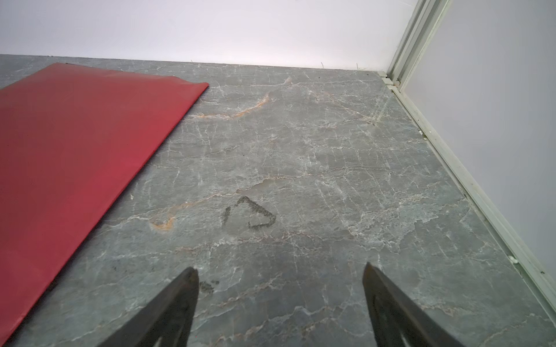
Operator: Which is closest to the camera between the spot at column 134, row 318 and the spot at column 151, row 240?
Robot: The spot at column 134, row 318
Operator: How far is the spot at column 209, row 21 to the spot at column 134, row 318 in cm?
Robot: About 40.6 centimetres
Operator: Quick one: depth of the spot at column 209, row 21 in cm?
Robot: About 34.2 centimetres
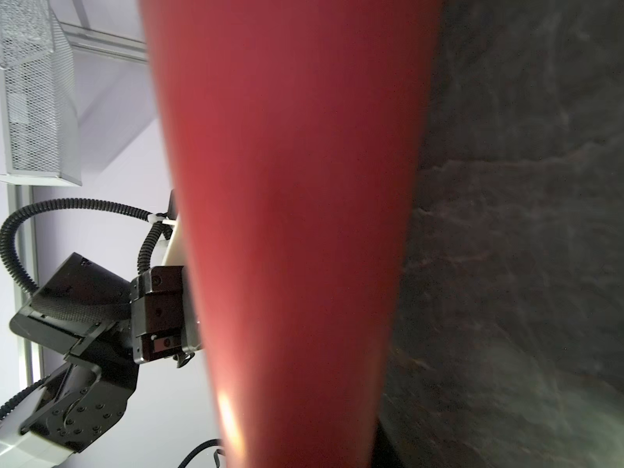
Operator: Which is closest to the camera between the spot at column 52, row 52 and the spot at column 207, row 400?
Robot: The spot at column 52, row 52
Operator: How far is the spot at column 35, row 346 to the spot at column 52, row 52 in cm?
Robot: About 52.2 centimetres
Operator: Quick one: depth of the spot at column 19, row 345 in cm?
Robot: About 55.3 centimetres
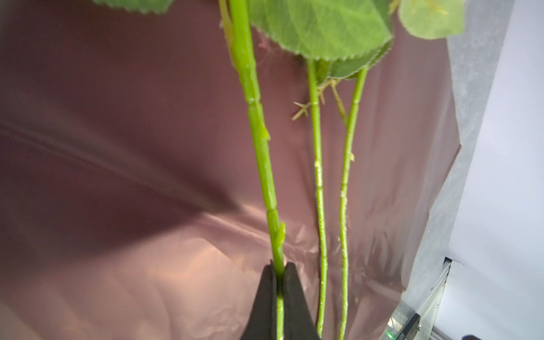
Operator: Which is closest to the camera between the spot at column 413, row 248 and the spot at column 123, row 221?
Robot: The spot at column 123, row 221
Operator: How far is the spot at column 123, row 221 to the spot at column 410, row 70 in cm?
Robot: About 25.9 centimetres
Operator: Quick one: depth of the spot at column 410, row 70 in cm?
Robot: About 19.3 centimetres
